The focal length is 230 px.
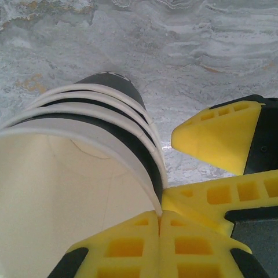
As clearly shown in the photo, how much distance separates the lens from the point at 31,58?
22.8cm

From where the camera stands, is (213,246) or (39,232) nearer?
(213,246)

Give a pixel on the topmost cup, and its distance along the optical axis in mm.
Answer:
[54, 191], 137 mm

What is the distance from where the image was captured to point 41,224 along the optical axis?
0.410 feet

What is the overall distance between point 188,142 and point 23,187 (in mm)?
107

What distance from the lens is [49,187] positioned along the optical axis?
0.14 m

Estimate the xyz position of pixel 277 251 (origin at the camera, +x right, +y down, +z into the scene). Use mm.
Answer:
(51, 42, 79)

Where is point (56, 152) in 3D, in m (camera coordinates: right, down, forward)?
(-0.050, 0.008, 0.143)

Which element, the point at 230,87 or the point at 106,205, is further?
the point at 230,87

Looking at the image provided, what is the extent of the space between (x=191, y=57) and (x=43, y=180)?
17.9 centimetres

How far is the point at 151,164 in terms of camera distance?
102 millimetres

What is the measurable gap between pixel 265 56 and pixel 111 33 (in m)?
0.16

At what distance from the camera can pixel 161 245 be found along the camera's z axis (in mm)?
63

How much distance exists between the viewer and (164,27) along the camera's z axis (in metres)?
0.22

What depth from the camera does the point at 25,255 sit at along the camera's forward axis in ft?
0.38

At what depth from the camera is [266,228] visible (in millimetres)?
75

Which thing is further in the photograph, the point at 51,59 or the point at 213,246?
the point at 51,59
